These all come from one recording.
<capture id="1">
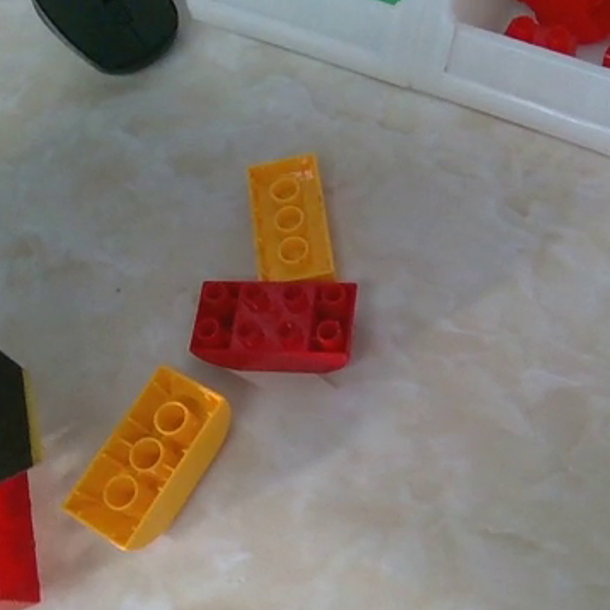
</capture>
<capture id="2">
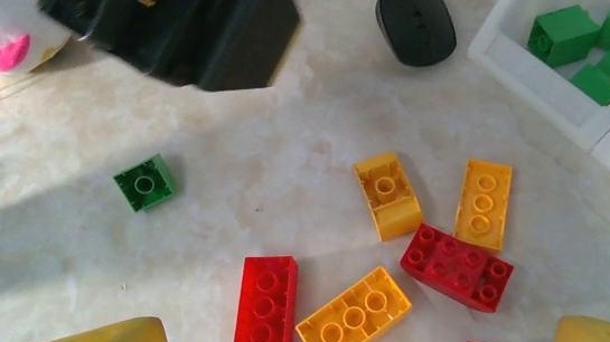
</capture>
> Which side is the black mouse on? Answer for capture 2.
right
